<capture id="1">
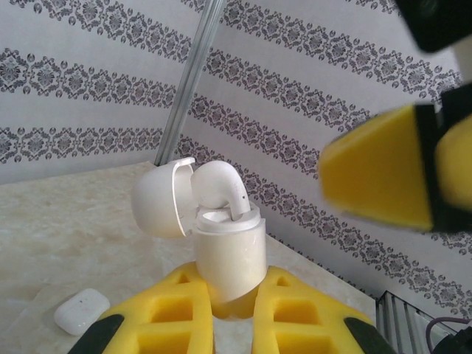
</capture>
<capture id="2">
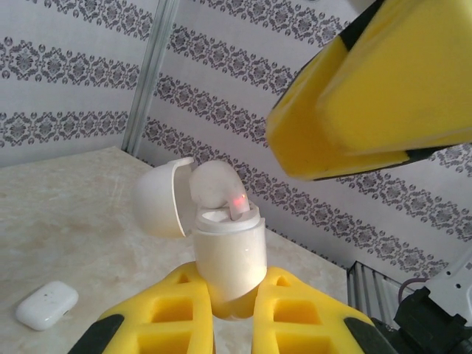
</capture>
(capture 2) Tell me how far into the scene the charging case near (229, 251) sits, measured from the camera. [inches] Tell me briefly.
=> About 2.9 in from the camera.
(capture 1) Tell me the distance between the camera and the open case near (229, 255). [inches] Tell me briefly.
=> Somewhere near 3.0 in.
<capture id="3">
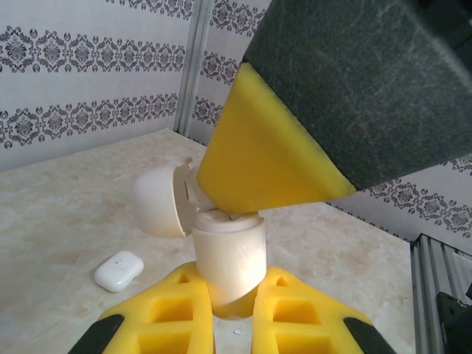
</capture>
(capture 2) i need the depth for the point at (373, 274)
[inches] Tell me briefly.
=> Roughly 28.4 in from the viewpoint.
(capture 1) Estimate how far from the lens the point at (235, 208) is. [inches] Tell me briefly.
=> About 3.3 in from the camera.
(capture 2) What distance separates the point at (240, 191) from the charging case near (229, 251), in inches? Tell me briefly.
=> It comes to 0.8 in.
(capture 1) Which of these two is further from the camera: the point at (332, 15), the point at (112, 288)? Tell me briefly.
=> Probably the point at (332, 15).
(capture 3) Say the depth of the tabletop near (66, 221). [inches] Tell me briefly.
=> 17.6 in.
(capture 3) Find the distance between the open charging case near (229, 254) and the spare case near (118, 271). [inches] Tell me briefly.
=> My estimate is 13.4 in.
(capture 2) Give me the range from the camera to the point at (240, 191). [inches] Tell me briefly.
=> About 3.4 in.
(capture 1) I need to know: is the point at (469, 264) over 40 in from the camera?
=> no
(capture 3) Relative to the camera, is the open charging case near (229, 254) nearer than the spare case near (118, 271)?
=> yes
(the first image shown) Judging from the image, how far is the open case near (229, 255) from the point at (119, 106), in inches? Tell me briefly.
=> The distance is about 27.9 in.
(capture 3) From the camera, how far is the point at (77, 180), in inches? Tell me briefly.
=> Maybe 21.4 in.
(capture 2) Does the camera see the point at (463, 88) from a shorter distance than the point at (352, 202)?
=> yes
